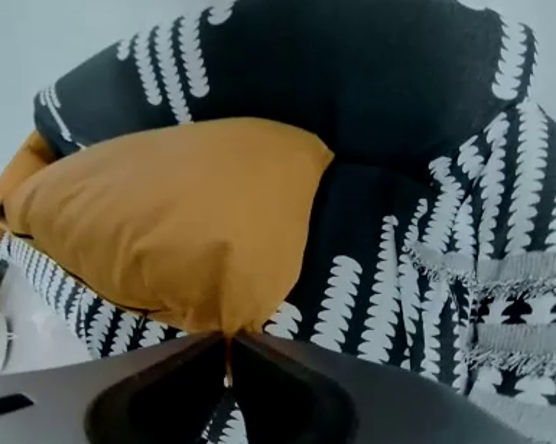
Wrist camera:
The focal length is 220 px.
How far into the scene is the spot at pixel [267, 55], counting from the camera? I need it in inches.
12.0 inches
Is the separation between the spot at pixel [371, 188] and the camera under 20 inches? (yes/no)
yes
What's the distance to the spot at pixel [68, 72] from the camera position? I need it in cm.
39.3 centimeters
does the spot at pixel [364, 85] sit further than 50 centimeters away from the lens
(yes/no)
no
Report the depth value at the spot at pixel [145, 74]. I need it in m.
0.362 meters
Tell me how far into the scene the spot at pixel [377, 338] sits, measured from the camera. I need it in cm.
26.3 centimeters
